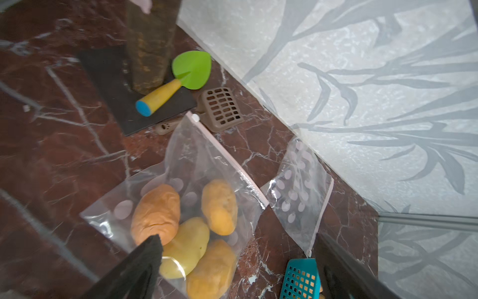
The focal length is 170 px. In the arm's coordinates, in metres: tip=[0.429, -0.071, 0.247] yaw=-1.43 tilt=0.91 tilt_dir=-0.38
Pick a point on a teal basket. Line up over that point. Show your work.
Teal basket: pixel (301, 284)
Spot straight below the gripper: (170, 218)
Gap right in the picture ≈ 0.264 m
Gap up in the picture ≈ -0.130 m
Picture right, in the arm's axes = (cos(yaw), sin(yaw)) = (cos(-1.43), sin(-1.43)) = (0.140, -0.990)
Picture up, in the arm's axes = (-sin(yaw), cos(yaw)) = (0.990, 0.140)
Move = gap right × picture right + gap up × picture up = 0.264 × (0.140, -0.990) + (-0.130) × (0.990, 0.140) = (-0.092, -0.280) m
Goal = tip + move = (0.429, -0.071) + (-0.092, -0.280) = (0.337, -0.351) m
Distance to move = √((-0.092)² + (-0.280)²) = 0.295 m
Lined up before moving (within 0.02 m)? 0.295 ≥ 0.02, so no
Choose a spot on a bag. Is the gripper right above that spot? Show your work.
Bag: pixel (198, 162)
Spot straight below the gripper: (170, 218)
Gap right in the picture ≈ 0.053 m
Gap up in the picture ≈ 0.090 m
Picture right, in the arm's axes = (cos(yaw), sin(yaw)) = (cos(-1.43), sin(-1.43)) = (0.140, -0.990)
Picture up, in the arm's axes = (-sin(yaw), cos(yaw)) = (0.990, 0.140)
Move = gap right × picture right + gap up × picture up = 0.053 × (0.140, -0.990) + 0.090 × (0.990, 0.140) = (0.097, -0.040) m
Goal = tip + move = (0.429, -0.071) + (0.097, -0.040) = (0.526, -0.111) m
Distance to move = √(0.097² + (-0.040)²) = 0.105 m
Lined up (within 0.02 m)? 0.105 ≥ 0.02, so no
